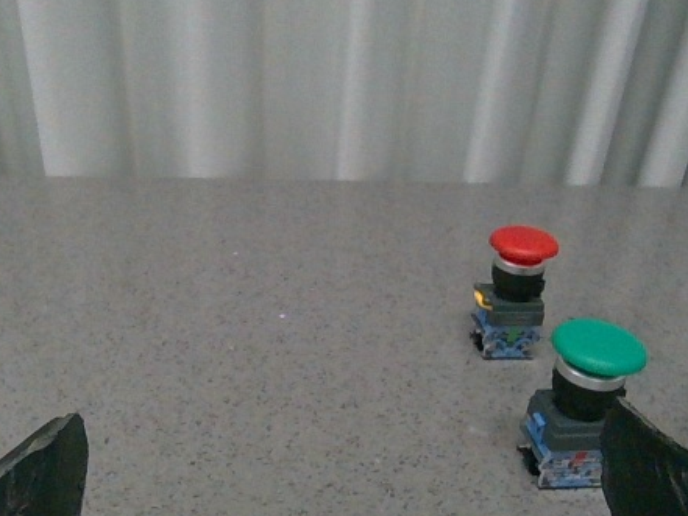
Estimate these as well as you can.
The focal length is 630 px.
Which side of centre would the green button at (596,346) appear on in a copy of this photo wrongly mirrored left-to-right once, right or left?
left
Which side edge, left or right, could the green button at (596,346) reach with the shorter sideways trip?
right
